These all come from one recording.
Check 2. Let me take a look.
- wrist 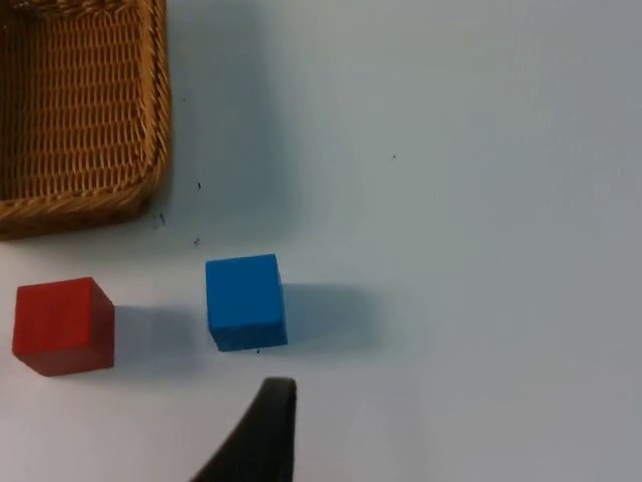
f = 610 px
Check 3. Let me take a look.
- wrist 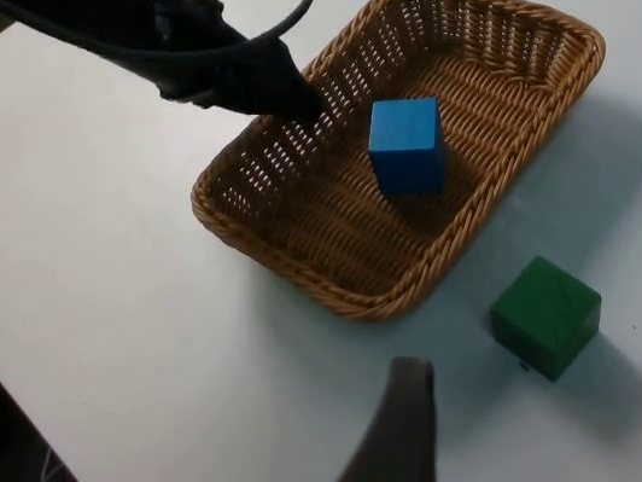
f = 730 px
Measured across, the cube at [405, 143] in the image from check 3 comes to 2.1 inches.
